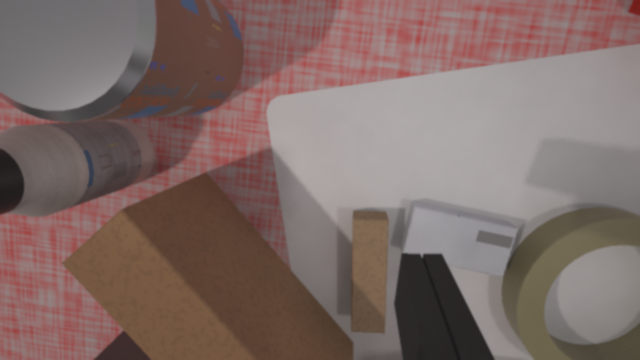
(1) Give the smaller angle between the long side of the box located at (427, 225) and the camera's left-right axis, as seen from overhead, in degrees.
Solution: 11 degrees
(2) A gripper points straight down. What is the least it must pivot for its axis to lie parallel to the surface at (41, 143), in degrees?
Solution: 23 degrees
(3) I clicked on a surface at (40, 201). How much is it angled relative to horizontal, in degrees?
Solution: 67 degrees
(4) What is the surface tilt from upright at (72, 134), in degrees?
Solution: 0 degrees
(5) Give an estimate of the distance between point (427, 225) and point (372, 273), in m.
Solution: 0.04 meters
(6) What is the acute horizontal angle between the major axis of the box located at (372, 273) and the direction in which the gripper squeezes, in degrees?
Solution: 90 degrees
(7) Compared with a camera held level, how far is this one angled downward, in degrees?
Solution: 78 degrees
